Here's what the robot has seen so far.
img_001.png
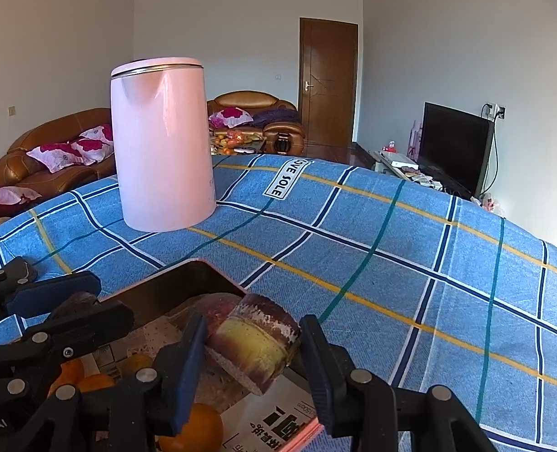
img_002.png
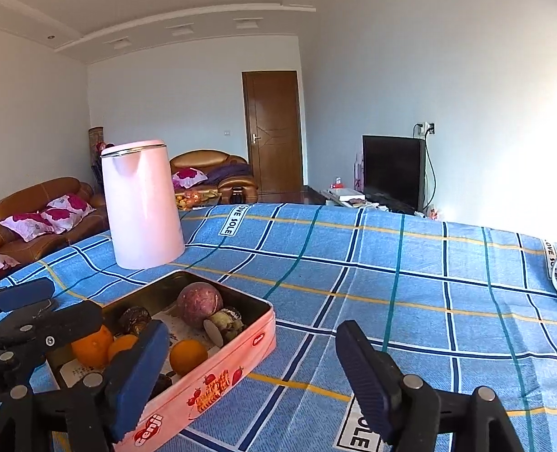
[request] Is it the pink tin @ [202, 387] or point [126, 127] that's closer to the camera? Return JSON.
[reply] {"result": "pink tin @ [202, 387]"}
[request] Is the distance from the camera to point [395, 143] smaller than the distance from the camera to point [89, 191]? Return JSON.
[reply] {"result": true}
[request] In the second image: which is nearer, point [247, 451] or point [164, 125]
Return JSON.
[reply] {"result": "point [247, 451]"}
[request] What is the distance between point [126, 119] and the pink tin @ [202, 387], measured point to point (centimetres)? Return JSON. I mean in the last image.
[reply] {"result_cm": 464}
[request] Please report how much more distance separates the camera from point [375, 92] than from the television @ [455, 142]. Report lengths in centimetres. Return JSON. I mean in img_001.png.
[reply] {"result_cm": 184}
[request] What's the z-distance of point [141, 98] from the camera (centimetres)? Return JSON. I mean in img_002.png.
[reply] {"result_cm": 370}
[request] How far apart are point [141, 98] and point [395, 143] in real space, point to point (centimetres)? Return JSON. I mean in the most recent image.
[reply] {"result_cm": 383}
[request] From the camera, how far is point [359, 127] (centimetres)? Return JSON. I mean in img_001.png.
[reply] {"result_cm": 407}
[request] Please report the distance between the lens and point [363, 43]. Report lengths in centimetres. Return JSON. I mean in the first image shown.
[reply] {"result_cm": 347}
